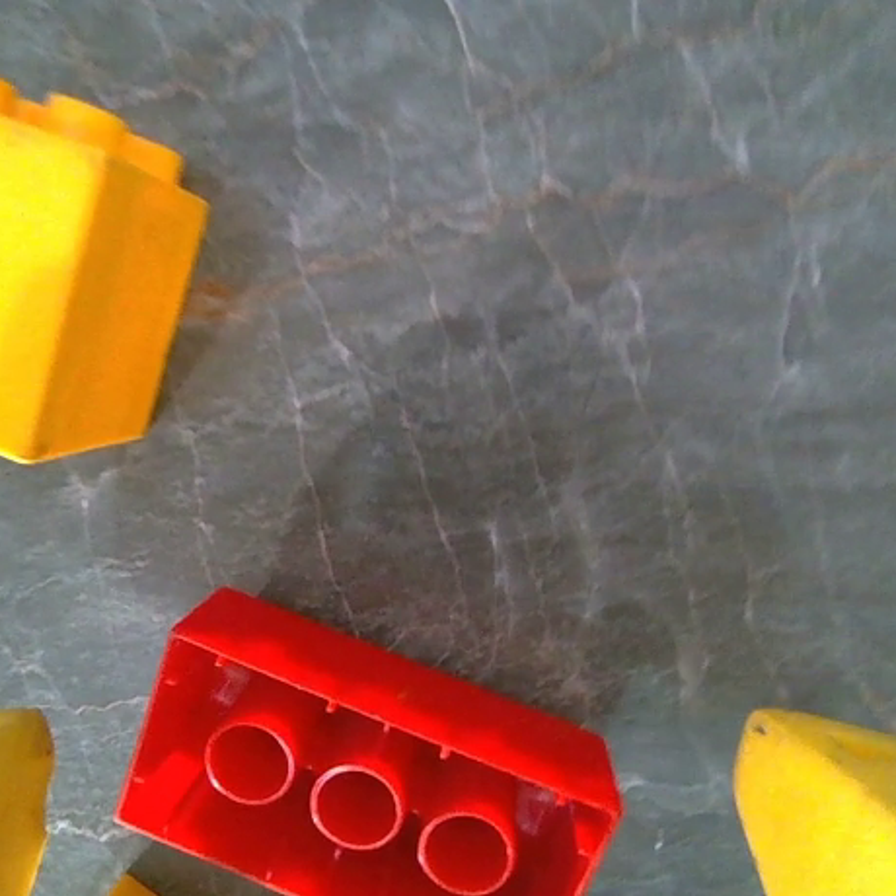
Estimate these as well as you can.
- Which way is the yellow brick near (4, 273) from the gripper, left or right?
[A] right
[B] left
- [B] left
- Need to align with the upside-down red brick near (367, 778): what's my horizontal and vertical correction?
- Left 0.4 cm, down 1.7 cm
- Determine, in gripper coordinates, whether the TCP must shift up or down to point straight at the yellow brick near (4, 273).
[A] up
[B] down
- [A] up
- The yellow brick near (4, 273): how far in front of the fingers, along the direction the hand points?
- 2.1 cm
